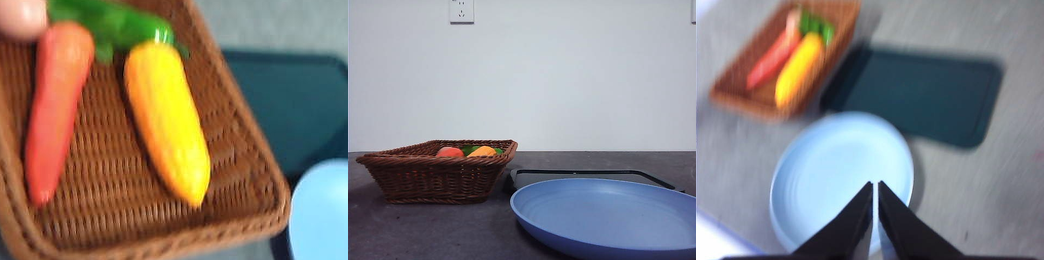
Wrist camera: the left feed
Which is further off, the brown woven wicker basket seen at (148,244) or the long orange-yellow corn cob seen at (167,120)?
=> the long orange-yellow corn cob
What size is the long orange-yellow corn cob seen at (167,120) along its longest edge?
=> approx. 141 mm
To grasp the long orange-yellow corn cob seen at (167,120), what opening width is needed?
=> approx. 48 mm
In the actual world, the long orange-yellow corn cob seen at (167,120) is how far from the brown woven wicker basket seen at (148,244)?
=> approx. 111 mm
